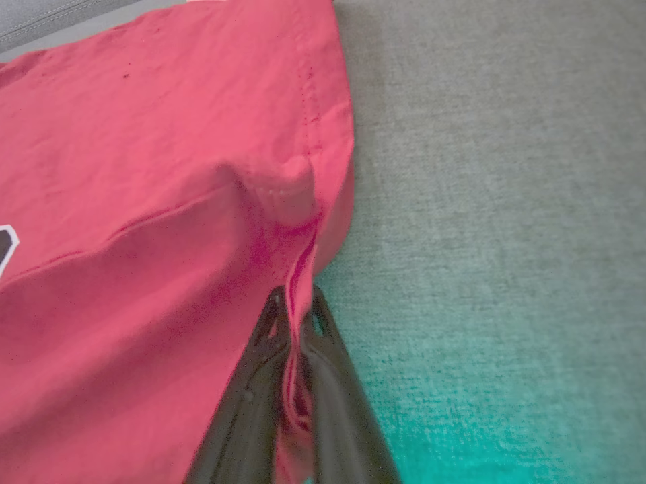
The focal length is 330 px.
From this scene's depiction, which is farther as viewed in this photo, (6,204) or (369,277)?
(6,204)

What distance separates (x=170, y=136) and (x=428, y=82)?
0.349ft

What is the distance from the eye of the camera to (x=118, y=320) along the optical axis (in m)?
0.10

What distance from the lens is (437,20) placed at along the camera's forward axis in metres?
0.16

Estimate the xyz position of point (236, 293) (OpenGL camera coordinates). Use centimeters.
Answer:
(-2.7, -1.6, -10.2)

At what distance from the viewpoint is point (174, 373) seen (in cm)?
9.5

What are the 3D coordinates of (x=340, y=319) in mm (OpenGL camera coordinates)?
(5, -23, -99)

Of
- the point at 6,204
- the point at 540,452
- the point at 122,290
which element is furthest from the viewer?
the point at 6,204

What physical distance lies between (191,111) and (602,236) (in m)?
0.15

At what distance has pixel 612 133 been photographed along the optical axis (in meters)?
0.12

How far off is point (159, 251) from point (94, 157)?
7.3 cm

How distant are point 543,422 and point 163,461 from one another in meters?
0.10

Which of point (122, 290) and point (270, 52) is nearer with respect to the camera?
point (122, 290)

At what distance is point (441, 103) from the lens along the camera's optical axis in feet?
0.43

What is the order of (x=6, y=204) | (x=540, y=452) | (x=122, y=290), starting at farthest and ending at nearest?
(x=6, y=204)
(x=122, y=290)
(x=540, y=452)

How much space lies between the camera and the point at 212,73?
0.483 feet

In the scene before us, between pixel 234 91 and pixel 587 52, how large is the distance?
13.8 cm

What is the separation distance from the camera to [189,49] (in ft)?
0.53

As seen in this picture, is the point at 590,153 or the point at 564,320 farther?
the point at 590,153

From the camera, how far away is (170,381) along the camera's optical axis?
0.310ft

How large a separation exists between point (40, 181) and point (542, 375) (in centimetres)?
19.9

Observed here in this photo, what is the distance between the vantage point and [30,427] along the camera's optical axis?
8.9cm

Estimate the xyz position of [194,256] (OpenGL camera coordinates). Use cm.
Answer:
(-4.1, -0.5, -10.1)
